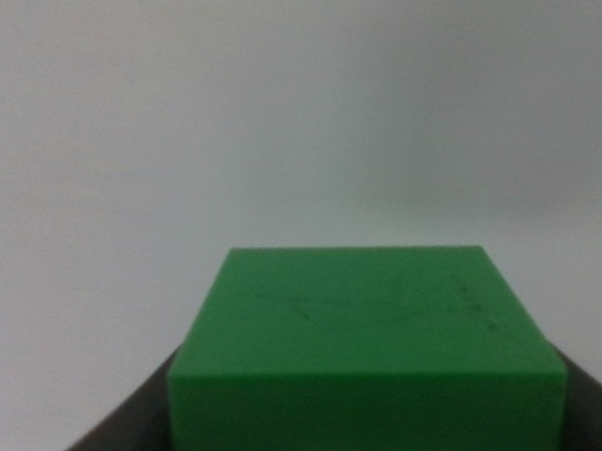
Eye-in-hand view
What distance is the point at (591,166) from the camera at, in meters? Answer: 0.168
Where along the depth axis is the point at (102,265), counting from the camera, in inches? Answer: 7.1
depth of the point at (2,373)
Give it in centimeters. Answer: 18.8
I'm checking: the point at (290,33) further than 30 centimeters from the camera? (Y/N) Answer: N
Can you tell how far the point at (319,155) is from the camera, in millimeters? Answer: 171
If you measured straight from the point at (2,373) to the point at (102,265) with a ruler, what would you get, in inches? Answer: 1.7
